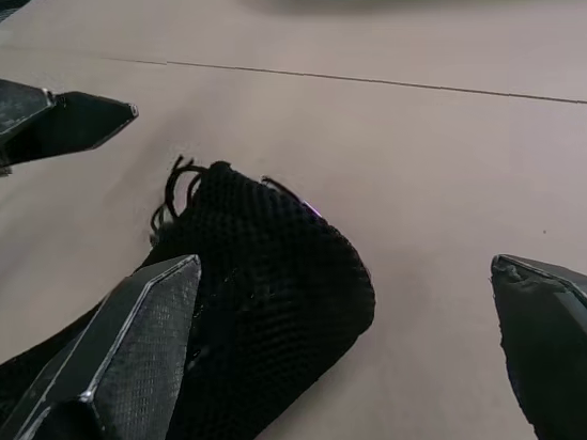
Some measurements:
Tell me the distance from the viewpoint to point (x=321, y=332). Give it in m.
It's roughly 0.139m from the lens.
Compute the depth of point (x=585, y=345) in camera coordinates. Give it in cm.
Its depth is about 6.4cm.
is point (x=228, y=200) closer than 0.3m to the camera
yes
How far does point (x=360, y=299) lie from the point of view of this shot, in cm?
Somewhere near 14.3cm.
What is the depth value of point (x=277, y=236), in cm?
It's 14.7cm away.
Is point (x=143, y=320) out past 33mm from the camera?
yes
